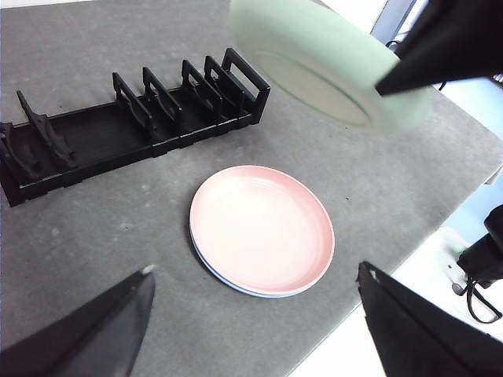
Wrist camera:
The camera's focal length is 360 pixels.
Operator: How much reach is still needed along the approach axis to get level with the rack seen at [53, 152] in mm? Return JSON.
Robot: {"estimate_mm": 348}
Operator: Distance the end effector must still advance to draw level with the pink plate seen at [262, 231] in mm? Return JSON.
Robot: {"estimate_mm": 348}
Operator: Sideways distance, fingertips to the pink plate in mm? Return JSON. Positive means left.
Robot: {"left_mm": -6}
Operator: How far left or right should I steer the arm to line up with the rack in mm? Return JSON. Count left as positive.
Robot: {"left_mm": 267}
